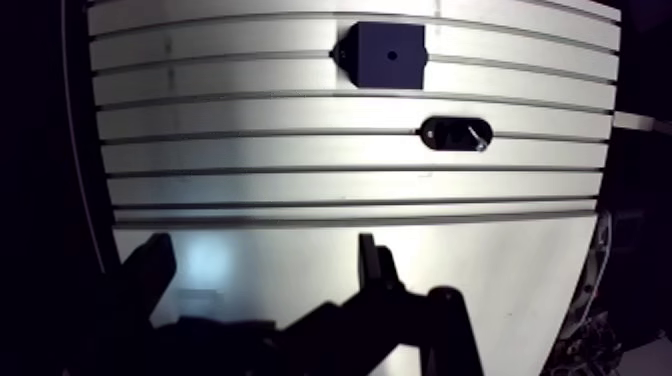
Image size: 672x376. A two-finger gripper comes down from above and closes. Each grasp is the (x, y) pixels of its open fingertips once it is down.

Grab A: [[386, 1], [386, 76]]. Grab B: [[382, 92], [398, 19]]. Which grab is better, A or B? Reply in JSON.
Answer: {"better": "B", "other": "finger_hits_object"}

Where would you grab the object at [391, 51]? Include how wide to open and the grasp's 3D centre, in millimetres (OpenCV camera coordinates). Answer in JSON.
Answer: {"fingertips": [[378, 92], [380, 17]], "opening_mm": 90, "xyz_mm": [54, -165, 417]}

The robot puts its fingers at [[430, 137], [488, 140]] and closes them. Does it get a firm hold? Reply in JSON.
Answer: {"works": true}

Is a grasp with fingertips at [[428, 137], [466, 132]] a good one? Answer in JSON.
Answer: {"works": false, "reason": "too_narrow"}

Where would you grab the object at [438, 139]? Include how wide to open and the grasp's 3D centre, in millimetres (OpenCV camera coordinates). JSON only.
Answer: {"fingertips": [[444, 154], [450, 114]], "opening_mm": 55, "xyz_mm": [154, -85, 492]}

